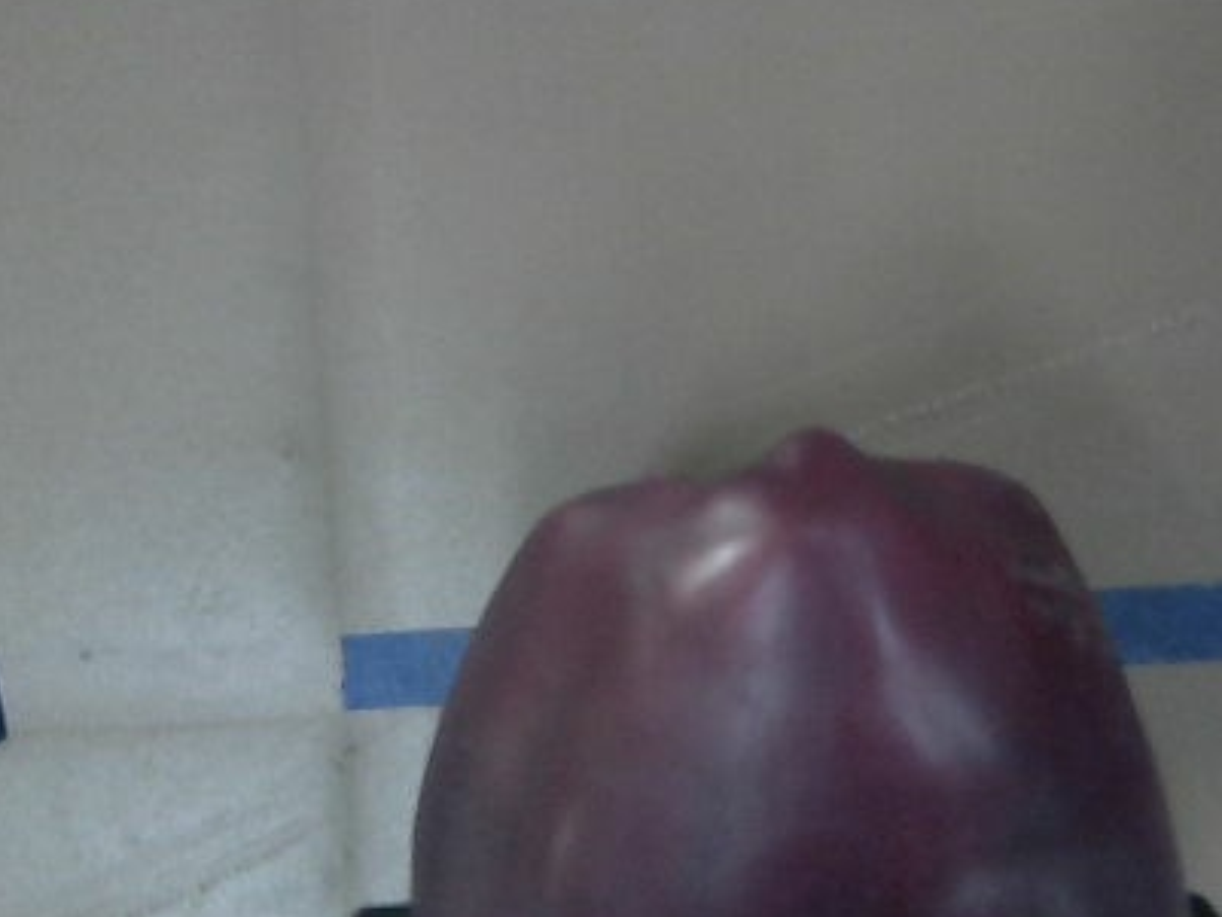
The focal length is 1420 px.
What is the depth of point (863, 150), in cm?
17.8
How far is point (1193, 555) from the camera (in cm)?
18.0
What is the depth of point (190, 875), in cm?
18.8
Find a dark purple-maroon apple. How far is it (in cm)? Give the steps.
Location: (796, 863)
Endpoints: (422, 804), (1162, 804)
Apparent span = 1162 − 422 = 740 px
Actual span ≈ 8.8 cm
Distance = focal length × actual span / apparent span = 1420 × 8.8 / 740 = 16.9 cm
